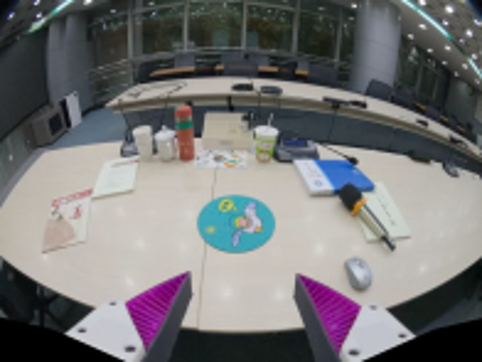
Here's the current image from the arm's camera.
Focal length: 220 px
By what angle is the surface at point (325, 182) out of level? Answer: 1 degree
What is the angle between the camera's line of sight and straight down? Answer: 53 degrees
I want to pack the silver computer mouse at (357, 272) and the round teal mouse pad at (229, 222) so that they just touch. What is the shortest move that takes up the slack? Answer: 21.6 cm
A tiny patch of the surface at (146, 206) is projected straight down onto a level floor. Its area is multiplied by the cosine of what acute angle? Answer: 0 degrees
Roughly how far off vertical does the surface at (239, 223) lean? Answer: 89 degrees
